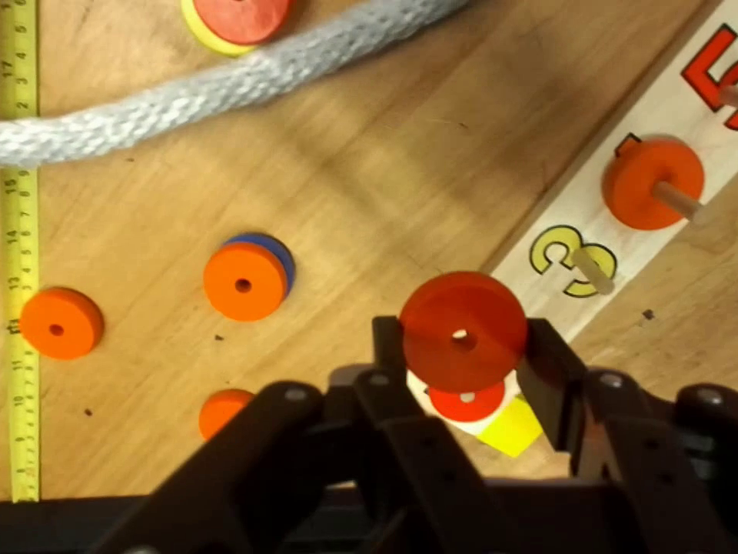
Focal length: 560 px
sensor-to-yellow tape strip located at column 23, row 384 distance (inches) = 12.0
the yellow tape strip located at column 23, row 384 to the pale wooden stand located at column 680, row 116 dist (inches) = 13.5
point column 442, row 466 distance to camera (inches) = 3.6
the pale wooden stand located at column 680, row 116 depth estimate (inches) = 8.8
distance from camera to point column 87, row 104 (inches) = 9.3
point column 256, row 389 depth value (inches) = 11.9
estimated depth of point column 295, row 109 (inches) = 9.3
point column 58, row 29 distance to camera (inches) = 8.8
